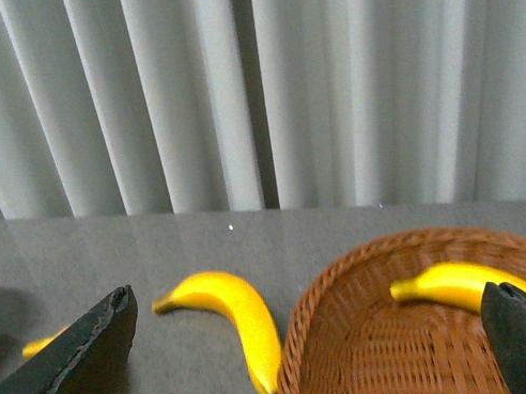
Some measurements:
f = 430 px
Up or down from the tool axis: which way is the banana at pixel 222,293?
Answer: Move the gripper down.
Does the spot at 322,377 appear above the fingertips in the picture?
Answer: No.
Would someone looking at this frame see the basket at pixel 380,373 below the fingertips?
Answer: Yes.
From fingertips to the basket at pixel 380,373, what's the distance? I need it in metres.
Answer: Close to 0.270 metres.
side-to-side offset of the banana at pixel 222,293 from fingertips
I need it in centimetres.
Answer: About 4.6 centimetres left, I think.
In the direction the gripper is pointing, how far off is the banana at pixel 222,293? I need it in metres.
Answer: Approx. 0.236 metres.
